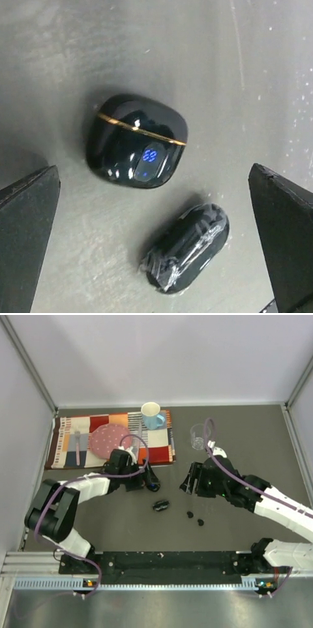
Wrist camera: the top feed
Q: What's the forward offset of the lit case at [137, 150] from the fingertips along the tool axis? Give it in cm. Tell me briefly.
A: To be level with the lit case at [137, 150], the gripper must still advance 1.0 cm.
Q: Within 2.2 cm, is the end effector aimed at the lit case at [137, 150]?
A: yes
